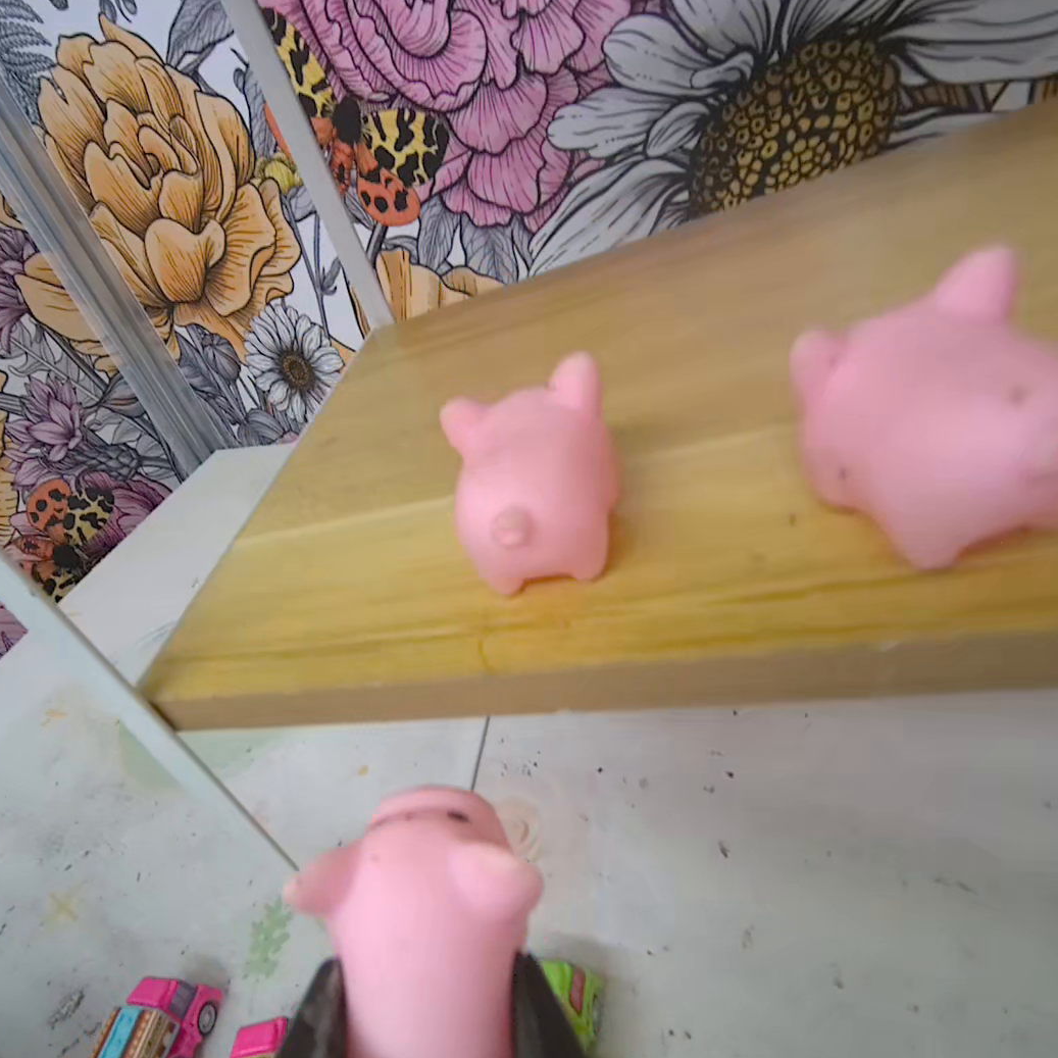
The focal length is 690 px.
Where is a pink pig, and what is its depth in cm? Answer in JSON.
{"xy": [952, 418], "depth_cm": 9.0}
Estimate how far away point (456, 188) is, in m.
0.48
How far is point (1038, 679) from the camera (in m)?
0.09
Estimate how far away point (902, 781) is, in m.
0.24
